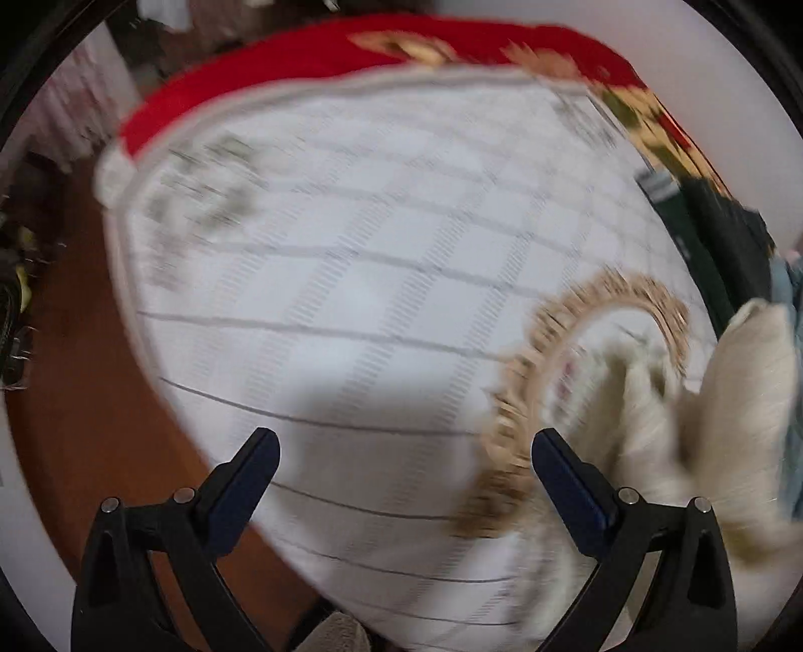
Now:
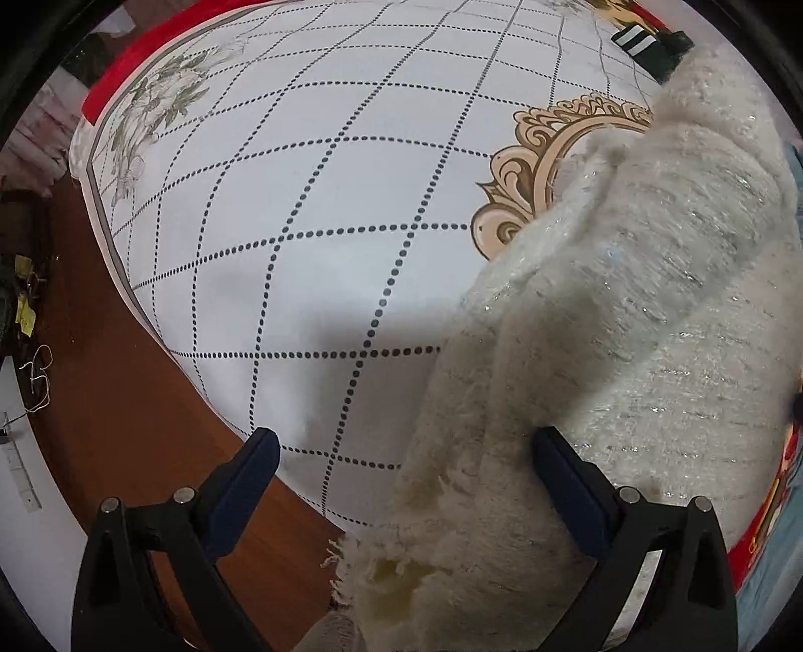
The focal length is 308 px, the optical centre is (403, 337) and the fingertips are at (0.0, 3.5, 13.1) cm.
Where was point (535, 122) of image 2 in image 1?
[548, 318]
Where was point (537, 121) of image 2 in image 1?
[550, 316]
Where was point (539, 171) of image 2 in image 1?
[543, 376]
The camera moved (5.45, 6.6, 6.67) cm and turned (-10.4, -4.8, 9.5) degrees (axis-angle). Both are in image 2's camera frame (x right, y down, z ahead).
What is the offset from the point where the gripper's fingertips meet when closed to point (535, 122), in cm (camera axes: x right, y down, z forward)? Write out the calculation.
Same point in image 1: (548, 318)
Lens distortion: too large to triangulate
Depth ≈ 14.5 cm
Right of the camera ≈ 8.3 cm
Down from the camera ≈ -13.5 cm
From the fingertips = (right, down, depth) − fingertips = (8.3, -13.5, 14.5) − (0.0, 3.5, 13.1) = (8.3, -17.0, 1.4) cm
Is that point where the fingertips would close? no
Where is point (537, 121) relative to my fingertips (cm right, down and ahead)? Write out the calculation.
Same point in image 1: (550, 316)
Lens distortion: too large to triangulate
Depth ≈ 14.5 cm
Right of the camera ≈ 8.4 cm
Down from the camera ≈ -13.6 cm
From the fingertips = (right, down, depth) − fingertips = (8.4, -13.6, 14.5) − (0.0, 3.5, 13.1) = (8.4, -17.1, 1.4) cm
Is that point where the fingertips would close? no
